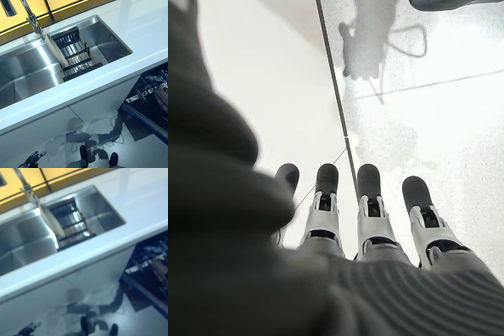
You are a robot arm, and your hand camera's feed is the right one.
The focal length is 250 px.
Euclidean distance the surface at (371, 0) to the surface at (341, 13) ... 3 in
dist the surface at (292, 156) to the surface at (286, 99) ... 3 in
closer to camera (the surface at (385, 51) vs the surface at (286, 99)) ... the surface at (286, 99)
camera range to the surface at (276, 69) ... 14 in
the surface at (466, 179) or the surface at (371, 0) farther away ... the surface at (466, 179)
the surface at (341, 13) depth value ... 22 in
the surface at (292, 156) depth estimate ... 15 in
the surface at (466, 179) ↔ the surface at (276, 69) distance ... 20 in
